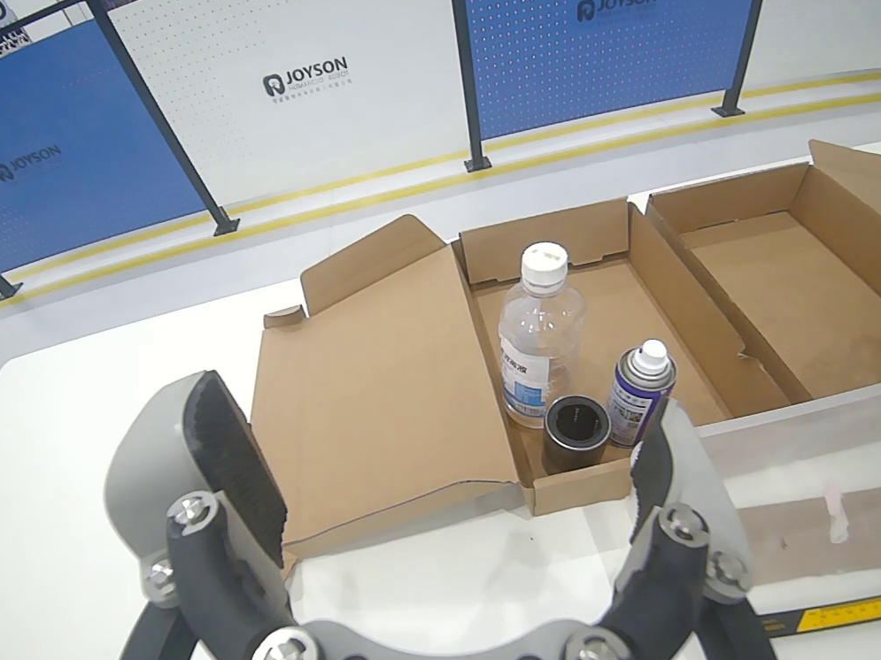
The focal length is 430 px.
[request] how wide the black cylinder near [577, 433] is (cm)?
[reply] 4.8 cm
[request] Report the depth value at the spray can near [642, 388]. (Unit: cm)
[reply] 31.2 cm
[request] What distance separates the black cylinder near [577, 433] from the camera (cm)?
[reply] 34.4 cm
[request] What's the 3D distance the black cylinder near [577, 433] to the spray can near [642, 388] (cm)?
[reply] 6.2 cm
